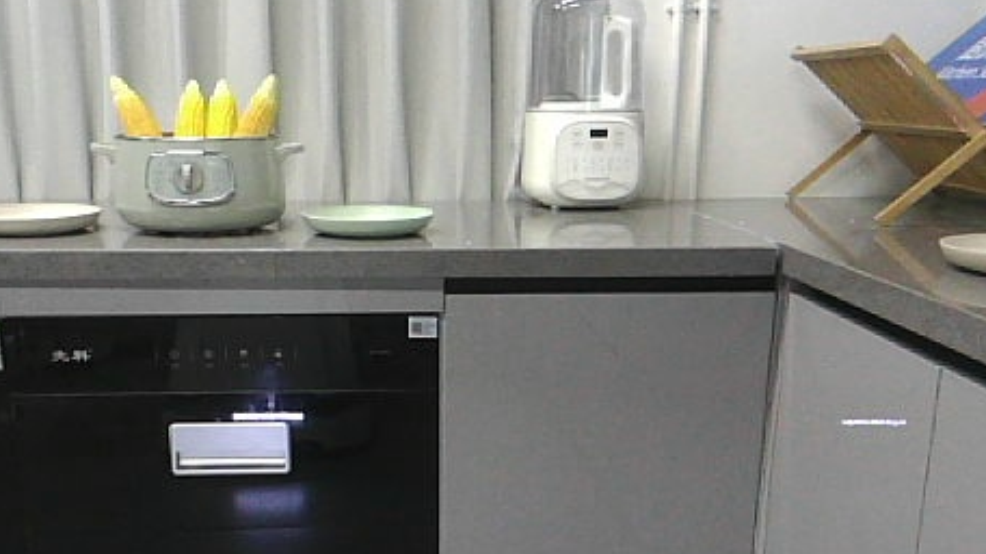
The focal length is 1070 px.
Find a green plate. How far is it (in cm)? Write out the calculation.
Position in the image: (364, 219)
Edge pixels: (305, 221), (429, 221)
Size in pixels = 429 − 305 = 124 px
Actual size ≈ 17.8 cm
Distance from the camera = focal length × actual size / size in pixels = 1070 × 17.8 / 124 = 153.6 cm
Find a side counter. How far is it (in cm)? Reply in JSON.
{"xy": [894, 282], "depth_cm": 116.2}
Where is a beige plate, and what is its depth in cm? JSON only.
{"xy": [27, 219], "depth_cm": 148.6}
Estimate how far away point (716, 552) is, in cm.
158.0
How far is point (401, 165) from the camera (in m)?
2.007
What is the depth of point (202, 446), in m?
1.497
